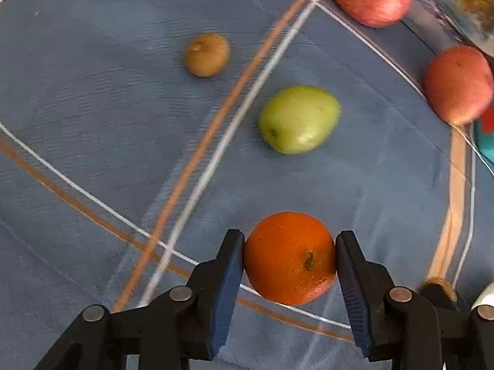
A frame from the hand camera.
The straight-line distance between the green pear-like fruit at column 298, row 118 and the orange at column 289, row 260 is 8.1 cm.
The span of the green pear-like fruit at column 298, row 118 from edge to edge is 4.6 cm.
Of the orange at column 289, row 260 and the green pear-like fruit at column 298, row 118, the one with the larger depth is the green pear-like fruit.
